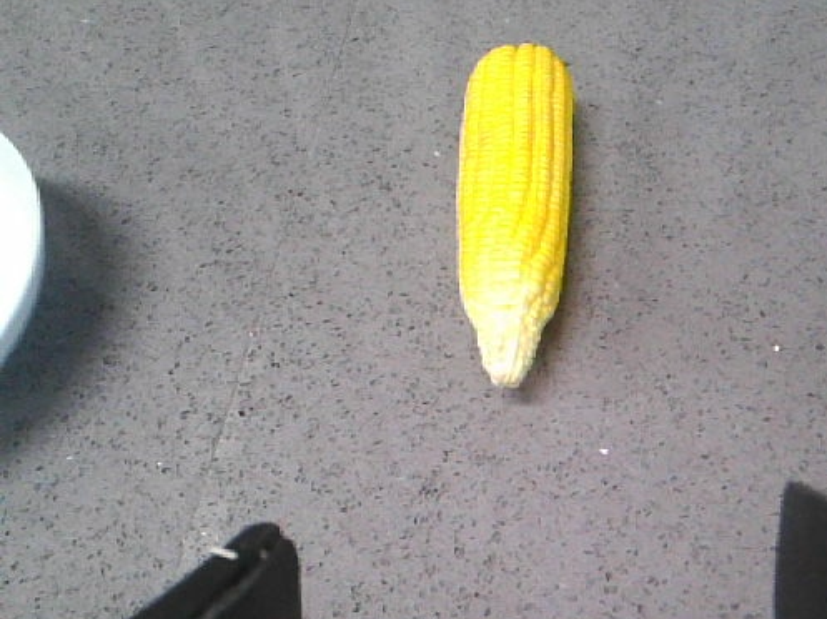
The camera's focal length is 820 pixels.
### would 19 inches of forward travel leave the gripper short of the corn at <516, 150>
No.

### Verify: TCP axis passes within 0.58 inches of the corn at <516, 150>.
No.

